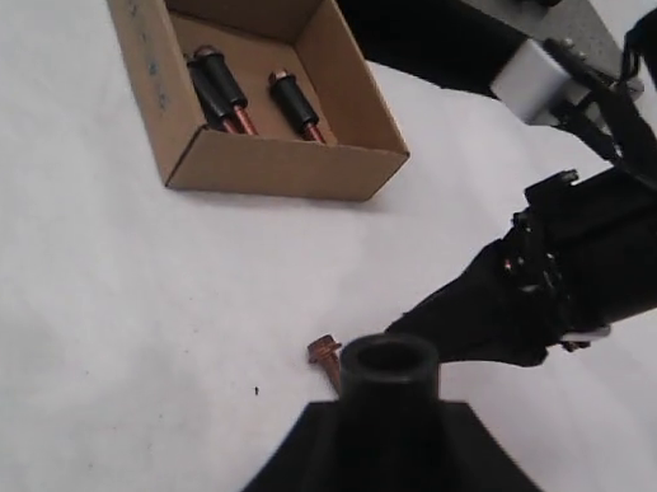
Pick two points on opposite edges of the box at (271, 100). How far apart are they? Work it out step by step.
Physical size ≈ 15.7 cm
Opposite edges: (137, 100), (383, 100)
Size in pixels = 383 - 137 = 246 px
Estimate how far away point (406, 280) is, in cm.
41.8
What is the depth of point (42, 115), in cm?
31.5
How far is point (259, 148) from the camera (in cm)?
33.8
